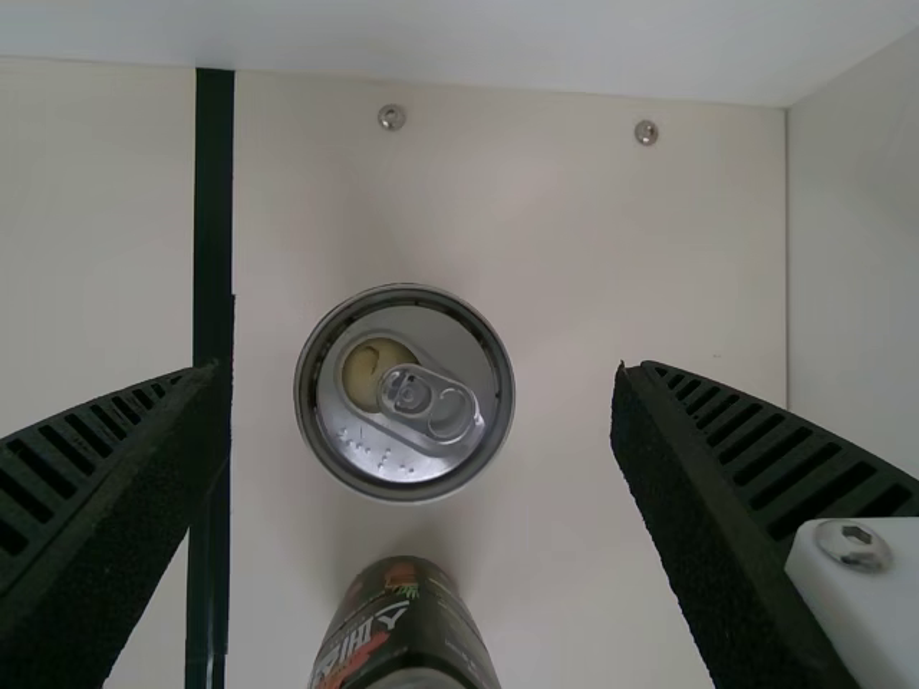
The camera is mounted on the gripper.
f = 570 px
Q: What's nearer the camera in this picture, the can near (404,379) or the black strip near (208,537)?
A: the can
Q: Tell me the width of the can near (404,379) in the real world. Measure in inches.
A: Best guess: 2.2 in.
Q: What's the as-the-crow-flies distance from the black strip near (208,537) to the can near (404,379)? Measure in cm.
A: Around 19.6 cm.
